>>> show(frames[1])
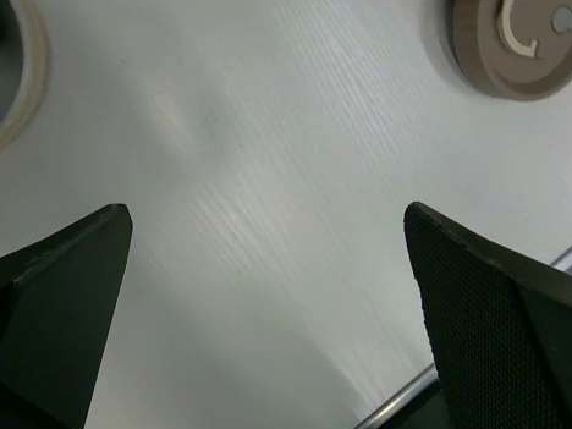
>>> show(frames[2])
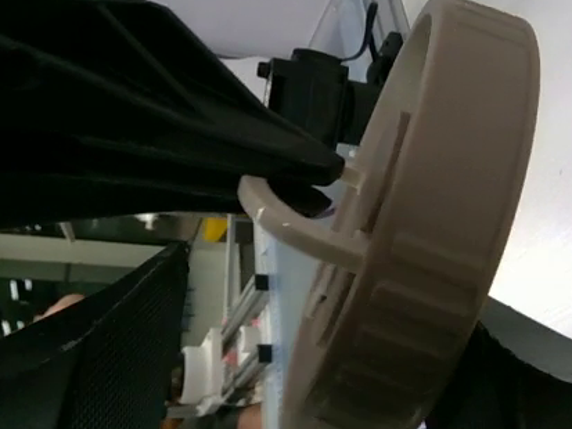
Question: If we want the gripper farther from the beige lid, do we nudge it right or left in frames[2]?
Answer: left

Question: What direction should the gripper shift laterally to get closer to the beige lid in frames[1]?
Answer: right

